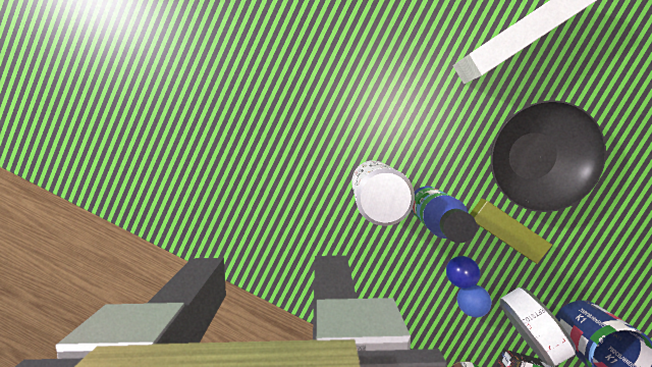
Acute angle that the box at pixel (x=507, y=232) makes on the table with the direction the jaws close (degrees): 34
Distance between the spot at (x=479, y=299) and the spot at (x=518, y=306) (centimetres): 4
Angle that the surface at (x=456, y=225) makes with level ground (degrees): 0
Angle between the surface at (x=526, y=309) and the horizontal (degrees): 62
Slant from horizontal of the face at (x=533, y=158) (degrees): 0
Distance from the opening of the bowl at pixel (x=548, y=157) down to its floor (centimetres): 3
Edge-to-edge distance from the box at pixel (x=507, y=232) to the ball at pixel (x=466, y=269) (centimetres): 4
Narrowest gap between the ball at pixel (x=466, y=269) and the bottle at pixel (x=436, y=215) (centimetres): 5
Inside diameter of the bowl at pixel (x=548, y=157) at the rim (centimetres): 12
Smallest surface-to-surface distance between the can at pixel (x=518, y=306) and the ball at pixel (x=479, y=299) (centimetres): 1
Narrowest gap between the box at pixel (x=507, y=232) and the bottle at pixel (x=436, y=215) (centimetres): 3
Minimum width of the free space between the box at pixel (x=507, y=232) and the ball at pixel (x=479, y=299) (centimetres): 6
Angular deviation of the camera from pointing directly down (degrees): 8
